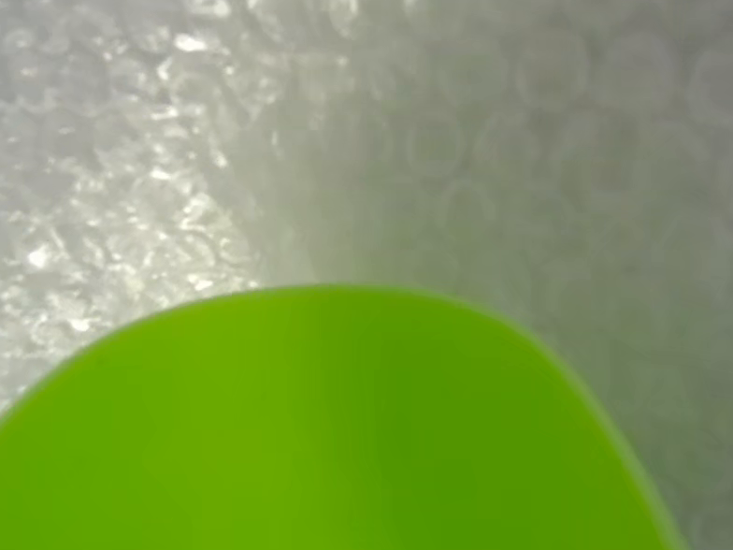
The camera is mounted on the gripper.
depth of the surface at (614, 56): 8.4 cm
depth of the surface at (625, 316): 9.3 cm
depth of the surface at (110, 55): 10.2 cm
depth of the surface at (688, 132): 8.3 cm
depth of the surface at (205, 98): 9.9 cm
